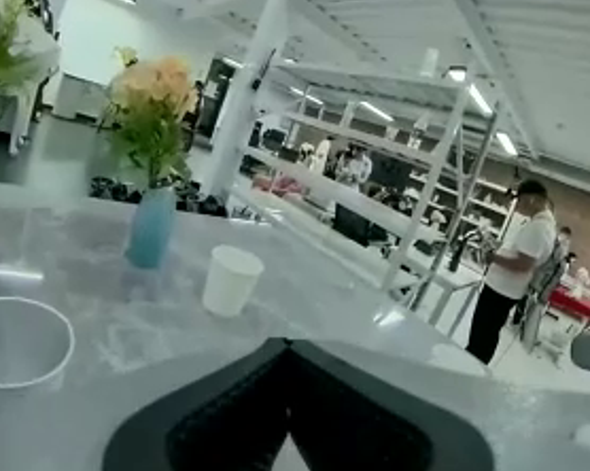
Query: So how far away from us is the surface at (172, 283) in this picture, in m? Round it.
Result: 0.44 m
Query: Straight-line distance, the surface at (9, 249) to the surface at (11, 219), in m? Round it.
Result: 0.08 m
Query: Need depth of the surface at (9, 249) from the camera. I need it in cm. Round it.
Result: 33 cm
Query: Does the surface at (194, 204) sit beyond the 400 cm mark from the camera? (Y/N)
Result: N
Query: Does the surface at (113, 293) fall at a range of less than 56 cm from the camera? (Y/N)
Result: Y
